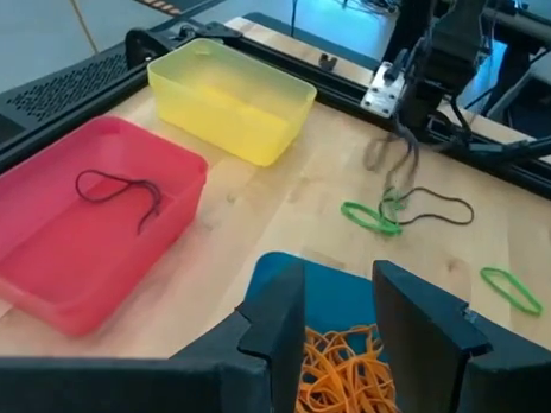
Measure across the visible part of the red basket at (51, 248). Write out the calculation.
Physical span ~ 13.7 cm
Edges: (23, 163), (146, 271)
Apparent span = sqrt((146 - 23)**2 + (271 - 163)**2) = 164 px
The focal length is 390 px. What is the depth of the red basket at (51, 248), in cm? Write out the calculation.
Depth = focal length * physical span / apparent span = 390 * 13.7 / 164 = 32.6 cm
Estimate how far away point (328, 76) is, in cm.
65.9
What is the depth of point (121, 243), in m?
0.363
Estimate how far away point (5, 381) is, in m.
0.035
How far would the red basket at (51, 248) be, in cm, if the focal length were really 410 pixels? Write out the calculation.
Depth = focal length * physical span / apparent span = 410 * 13.7 / 164 = 34.2 cm
